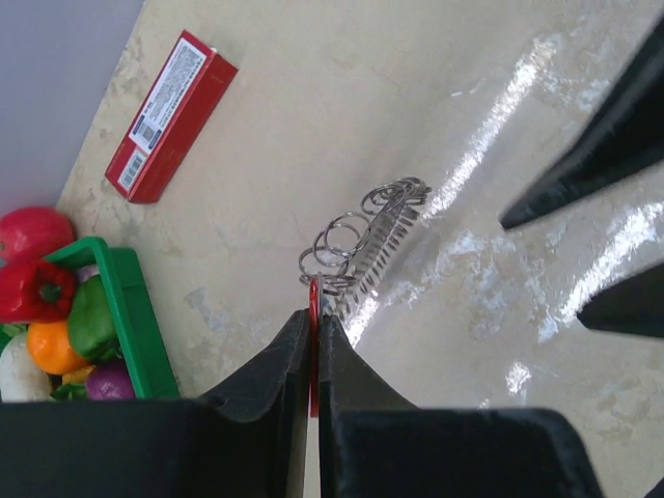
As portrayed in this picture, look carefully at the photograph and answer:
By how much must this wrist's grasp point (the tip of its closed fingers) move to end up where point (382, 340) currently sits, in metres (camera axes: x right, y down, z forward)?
(0.052, 0.064, 0.255)

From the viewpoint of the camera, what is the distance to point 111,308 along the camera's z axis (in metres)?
0.43

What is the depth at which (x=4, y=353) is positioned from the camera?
19.48 inches

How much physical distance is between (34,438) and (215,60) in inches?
17.34

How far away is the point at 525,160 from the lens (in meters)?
0.35

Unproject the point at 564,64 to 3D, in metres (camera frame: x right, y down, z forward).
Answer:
(0.193, -0.160, 0.341)

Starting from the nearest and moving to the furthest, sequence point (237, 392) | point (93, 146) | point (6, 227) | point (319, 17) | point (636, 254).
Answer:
point (237, 392) → point (636, 254) → point (319, 17) → point (6, 227) → point (93, 146)

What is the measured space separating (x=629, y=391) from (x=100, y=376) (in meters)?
0.51

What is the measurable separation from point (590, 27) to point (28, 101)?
0.56 m

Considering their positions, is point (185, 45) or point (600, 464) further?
point (185, 45)

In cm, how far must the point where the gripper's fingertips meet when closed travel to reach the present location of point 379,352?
27.2

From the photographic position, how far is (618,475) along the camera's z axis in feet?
1.13

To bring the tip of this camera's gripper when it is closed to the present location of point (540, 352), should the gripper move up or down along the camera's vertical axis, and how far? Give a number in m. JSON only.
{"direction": "down", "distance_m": 0.065}

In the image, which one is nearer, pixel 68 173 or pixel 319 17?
pixel 319 17

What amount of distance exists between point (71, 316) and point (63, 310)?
0.02 m

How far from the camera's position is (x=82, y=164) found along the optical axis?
1.688 feet

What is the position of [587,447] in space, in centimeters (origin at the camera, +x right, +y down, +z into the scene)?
(21.8, 17.1, 34.9)

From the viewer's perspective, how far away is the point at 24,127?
0.45 meters

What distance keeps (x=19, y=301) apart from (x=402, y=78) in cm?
44.4

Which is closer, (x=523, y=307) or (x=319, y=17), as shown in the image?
(x=523, y=307)

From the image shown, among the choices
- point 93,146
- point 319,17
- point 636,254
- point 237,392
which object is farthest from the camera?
point 93,146

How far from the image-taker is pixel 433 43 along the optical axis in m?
0.37

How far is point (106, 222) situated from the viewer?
0.51 meters

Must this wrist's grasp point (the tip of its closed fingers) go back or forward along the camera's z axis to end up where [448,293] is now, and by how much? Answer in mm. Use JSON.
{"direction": "forward", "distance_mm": 233}

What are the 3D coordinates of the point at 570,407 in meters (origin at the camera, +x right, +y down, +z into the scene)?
(0.204, 0.137, 0.353)

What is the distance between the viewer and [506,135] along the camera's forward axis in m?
0.36

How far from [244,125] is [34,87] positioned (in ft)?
0.76
